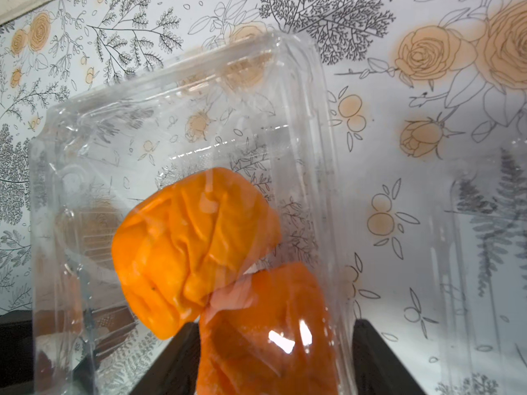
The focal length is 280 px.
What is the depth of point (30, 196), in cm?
27.7
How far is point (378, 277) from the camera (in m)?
0.141
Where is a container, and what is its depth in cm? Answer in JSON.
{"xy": [231, 109], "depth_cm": 18.7}
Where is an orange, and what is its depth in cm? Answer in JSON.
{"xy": [195, 234], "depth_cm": 11.9}
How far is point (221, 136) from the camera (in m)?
0.188
